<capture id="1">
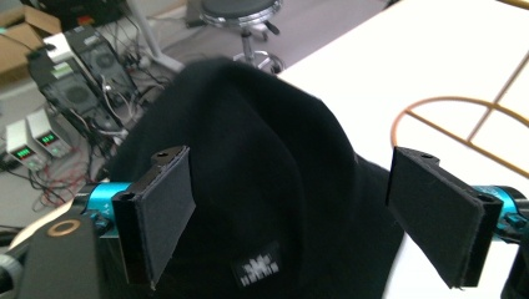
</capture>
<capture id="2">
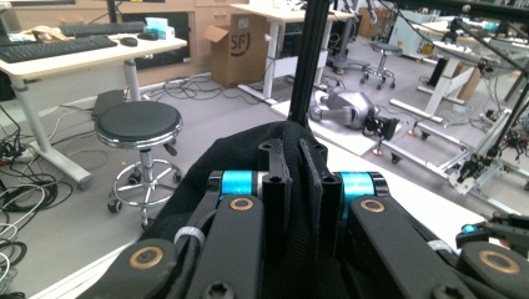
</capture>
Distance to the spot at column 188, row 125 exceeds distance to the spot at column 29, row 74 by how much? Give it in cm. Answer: 102 cm
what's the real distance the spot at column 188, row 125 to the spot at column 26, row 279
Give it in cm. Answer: 124 cm
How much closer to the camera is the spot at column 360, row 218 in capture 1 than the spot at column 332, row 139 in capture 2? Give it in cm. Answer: 174 cm
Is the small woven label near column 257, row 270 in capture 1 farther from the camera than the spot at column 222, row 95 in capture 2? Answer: no
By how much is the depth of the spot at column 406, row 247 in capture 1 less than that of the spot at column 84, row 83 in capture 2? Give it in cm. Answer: 132 cm
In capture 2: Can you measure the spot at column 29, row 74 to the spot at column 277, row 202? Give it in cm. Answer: 127 cm
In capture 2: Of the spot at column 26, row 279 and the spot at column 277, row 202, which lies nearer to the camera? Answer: the spot at column 277, row 202
